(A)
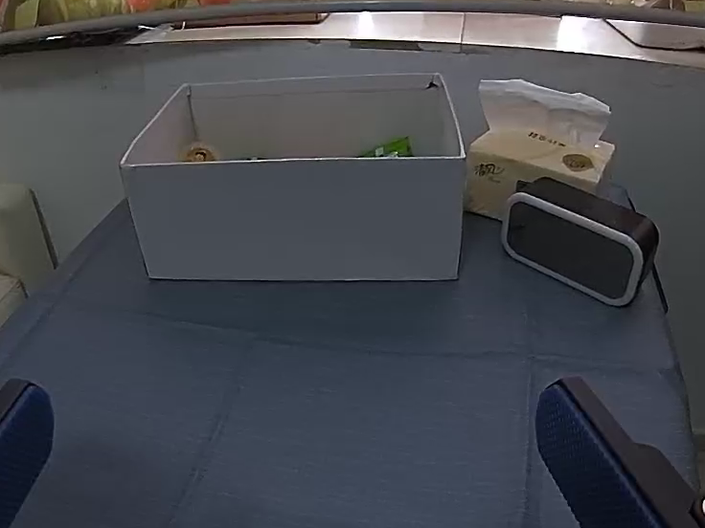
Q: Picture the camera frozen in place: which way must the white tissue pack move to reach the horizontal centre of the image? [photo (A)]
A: left
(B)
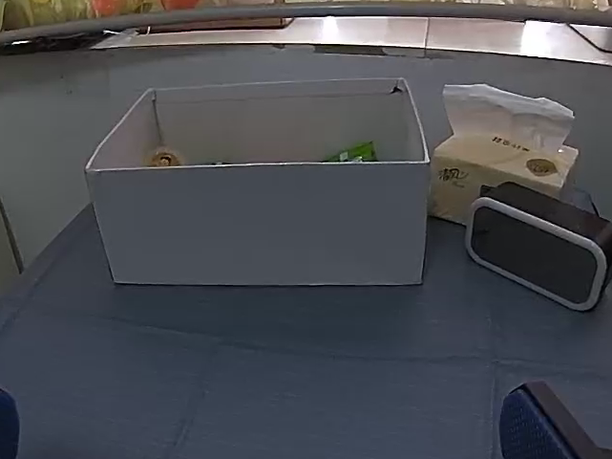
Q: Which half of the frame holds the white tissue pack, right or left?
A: right
